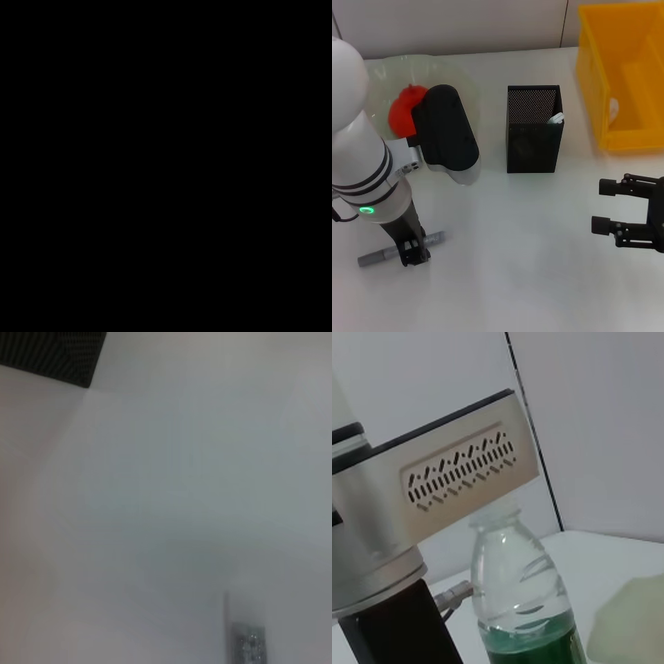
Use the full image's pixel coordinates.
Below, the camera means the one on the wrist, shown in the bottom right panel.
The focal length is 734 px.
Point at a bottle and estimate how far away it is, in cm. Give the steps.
Pixel: (533, 649)
Edges: (484, 650), (574, 620)
Apparent span = sqrt((574 - 484)^2 + (650 - 620)^2) = 95 px
True span ≈ 5.8 cm
Distance from the camera = focal length * true span / apparent span = 734 * 5.8 / 95 = 44.8 cm
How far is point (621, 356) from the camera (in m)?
0.788
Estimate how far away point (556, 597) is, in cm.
44.6
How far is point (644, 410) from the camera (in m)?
0.791
